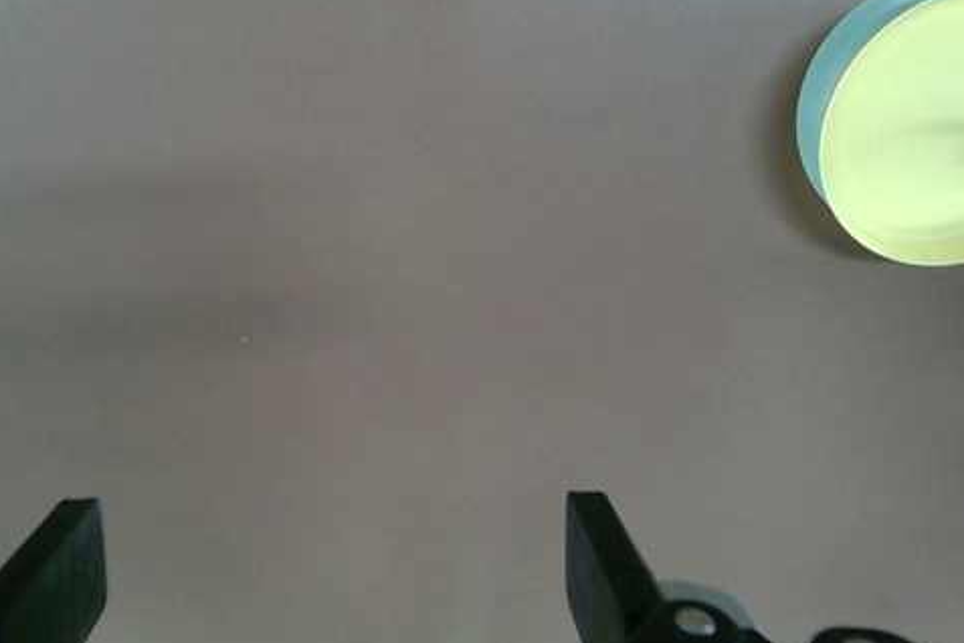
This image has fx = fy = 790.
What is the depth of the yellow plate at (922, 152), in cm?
53.2
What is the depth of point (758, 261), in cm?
55.9
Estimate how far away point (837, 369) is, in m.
0.577
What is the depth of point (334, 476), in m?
0.606
